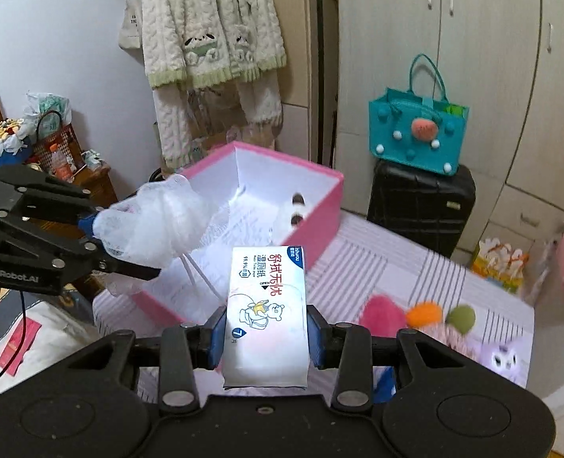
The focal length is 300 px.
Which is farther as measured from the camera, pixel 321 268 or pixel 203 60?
pixel 203 60

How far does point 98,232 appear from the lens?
0.462 ft

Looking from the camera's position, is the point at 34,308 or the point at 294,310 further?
the point at 34,308

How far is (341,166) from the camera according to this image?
1.18 metres

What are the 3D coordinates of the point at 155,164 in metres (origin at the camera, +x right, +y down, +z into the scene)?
(-0.718, -0.379, 1.552)

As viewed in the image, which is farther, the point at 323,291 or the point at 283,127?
the point at 283,127

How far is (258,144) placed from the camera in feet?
3.92

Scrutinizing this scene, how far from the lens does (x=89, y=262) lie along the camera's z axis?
0.434ft

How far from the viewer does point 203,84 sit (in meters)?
0.88

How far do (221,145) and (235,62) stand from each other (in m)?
0.38

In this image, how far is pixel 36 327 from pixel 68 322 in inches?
4.07

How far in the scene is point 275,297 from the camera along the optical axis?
14.9 centimetres

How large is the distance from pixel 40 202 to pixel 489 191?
1.21m

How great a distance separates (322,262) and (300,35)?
3.280 feet

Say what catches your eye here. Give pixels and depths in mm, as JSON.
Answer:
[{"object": "teal bag", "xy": [418, 135], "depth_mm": 746}]

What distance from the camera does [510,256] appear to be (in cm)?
92.5

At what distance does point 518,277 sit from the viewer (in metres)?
0.87

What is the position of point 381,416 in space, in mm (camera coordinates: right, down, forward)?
(22, 40, 52)
